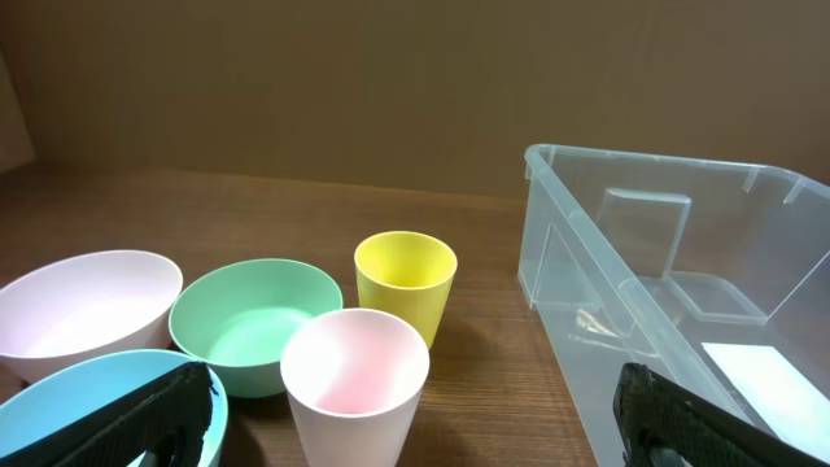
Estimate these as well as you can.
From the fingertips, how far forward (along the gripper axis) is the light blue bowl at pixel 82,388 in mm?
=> Approx. 107 millimetres.
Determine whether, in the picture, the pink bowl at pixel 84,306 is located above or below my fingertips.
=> Above.
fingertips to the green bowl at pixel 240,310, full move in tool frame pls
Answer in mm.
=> Left: 146 millimetres, then down: 139 millimetres, then forward: 215 millimetres.
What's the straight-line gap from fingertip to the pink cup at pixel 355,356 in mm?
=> Approx. 178 millimetres.
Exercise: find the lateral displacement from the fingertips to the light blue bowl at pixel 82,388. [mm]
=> Left: 194 millimetres.
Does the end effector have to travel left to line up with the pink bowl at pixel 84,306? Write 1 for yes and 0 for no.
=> 1
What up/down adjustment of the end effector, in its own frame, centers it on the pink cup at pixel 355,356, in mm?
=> Down: 112 millimetres.
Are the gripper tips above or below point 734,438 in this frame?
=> Above.
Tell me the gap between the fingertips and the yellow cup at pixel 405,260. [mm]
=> Approx. 256 millimetres.
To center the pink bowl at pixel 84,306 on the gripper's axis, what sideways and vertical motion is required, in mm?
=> Left: 265 millimetres, then down: 126 millimetres.
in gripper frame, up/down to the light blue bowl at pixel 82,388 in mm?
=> Down: 115 millimetres.
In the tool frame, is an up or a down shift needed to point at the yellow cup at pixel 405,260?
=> Down.
